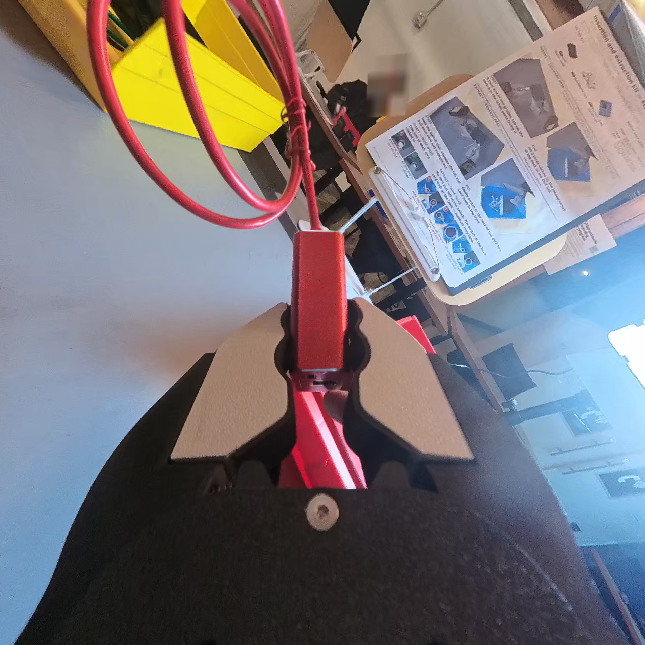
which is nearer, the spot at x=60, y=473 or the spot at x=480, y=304 It's the spot at x=60, y=473.
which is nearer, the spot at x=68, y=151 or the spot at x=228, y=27 It's the spot at x=68, y=151.
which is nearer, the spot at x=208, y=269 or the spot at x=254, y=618 It's the spot at x=254, y=618.
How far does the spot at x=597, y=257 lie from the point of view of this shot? 117.4 inches, roughly.
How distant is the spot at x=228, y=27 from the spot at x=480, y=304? They're about 111.8 inches apart.
